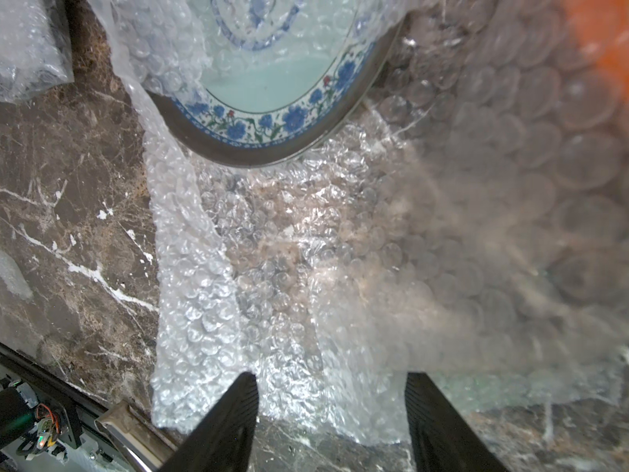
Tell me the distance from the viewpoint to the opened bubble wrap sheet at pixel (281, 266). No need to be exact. 6 inches.
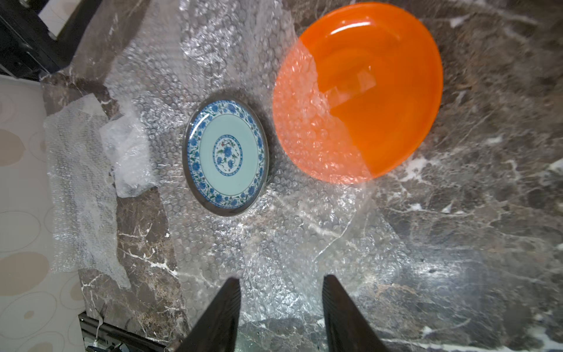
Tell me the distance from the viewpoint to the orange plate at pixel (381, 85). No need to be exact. 7 inches.
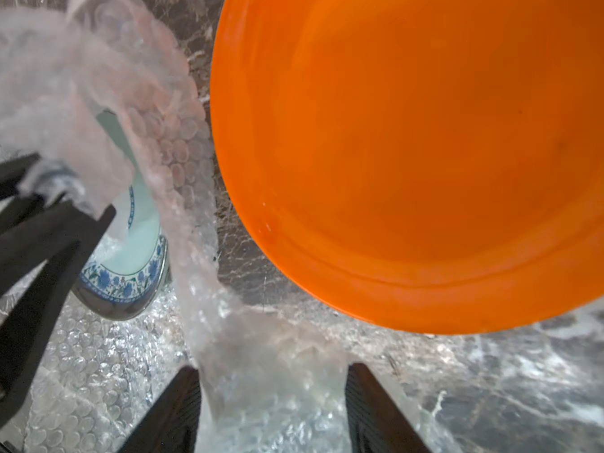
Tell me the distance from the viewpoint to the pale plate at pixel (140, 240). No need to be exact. 7 inches.
